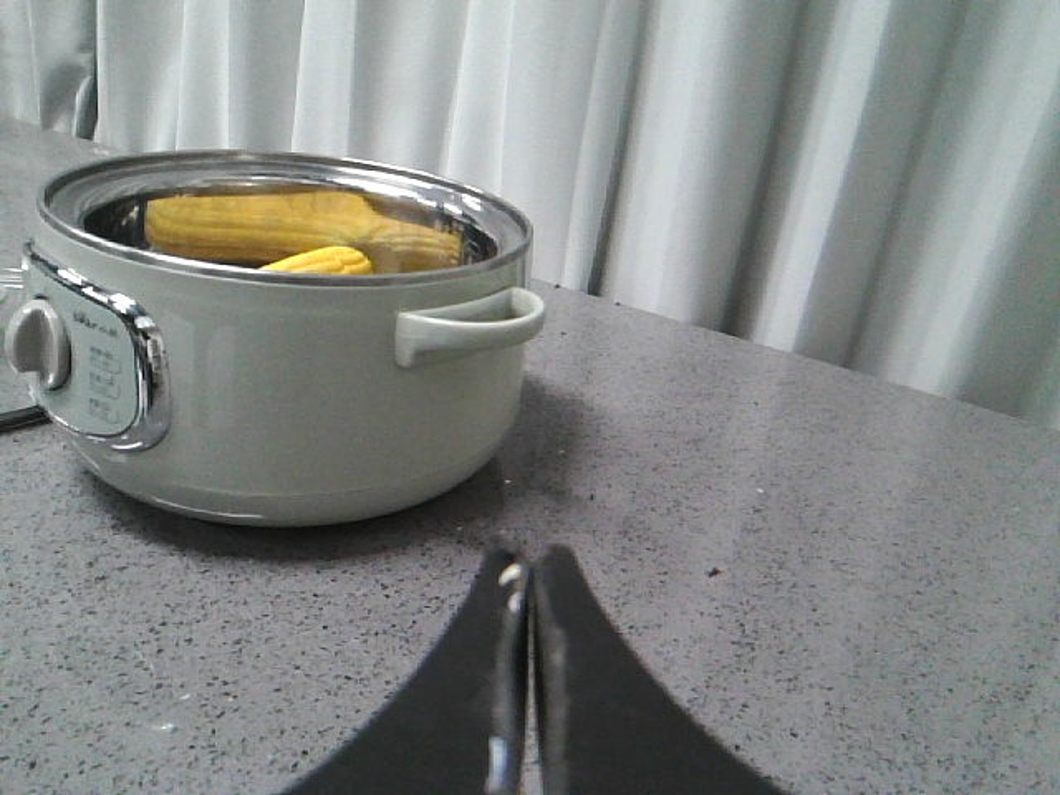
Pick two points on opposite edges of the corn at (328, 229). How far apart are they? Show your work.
Actual size ~ 16.8 cm
Edges: (146, 218), (457, 237)
Size in the image = sqrt((457 - 146)**2 + (237 - 218)**2) = 312 px
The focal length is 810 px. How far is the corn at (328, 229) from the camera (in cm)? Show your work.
Depth = focal length * actual size / size in the image = 810 * 16.8 / 312 = 43.6 cm
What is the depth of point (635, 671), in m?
0.081
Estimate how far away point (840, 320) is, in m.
0.710
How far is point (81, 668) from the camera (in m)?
0.299
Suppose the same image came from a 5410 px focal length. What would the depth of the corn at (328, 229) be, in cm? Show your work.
Depth = focal length * actual size / size in the image = 5410 * 16.8 / 312 = 291.3 cm
